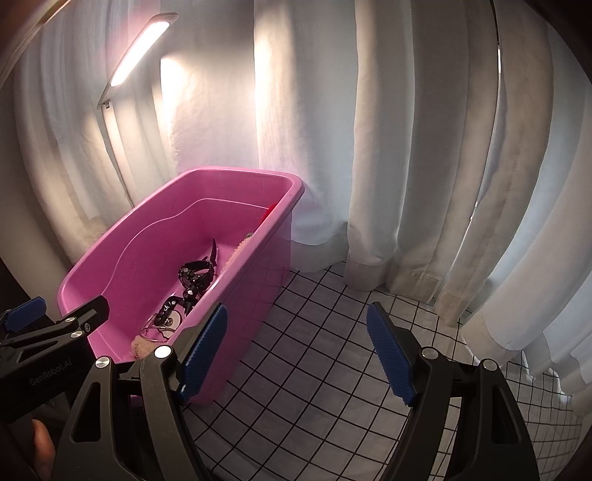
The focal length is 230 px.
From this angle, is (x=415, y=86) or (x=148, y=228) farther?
(x=148, y=228)

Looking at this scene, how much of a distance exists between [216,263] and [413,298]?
1.304 feet

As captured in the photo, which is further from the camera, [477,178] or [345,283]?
[345,283]

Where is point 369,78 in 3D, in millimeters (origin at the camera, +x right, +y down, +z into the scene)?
(76, -182, 178)

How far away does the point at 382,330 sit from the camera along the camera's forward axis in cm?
9.5

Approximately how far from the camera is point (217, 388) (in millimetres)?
269

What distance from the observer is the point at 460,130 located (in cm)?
18.2

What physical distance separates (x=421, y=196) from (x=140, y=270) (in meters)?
0.460

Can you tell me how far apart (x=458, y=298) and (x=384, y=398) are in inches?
7.45

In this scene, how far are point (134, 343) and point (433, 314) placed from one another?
517mm

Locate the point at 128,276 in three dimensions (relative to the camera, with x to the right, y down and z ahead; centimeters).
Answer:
(-28.7, 4.0, 31.0)

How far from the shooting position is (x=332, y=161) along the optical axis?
0.298 m

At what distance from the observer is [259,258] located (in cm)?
27.0

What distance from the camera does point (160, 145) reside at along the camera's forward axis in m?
0.510

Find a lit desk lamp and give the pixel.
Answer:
(141,48)

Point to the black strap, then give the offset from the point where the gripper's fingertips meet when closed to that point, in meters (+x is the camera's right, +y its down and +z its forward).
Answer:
[196, 276], offset (-0.182, 0.006, 0.252)

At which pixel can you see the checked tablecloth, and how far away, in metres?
(333,296), 0.401 metres

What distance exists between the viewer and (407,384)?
0.063 metres

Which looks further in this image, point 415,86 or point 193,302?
point 193,302

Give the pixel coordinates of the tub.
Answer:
(148,237)

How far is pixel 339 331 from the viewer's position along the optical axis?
351 mm
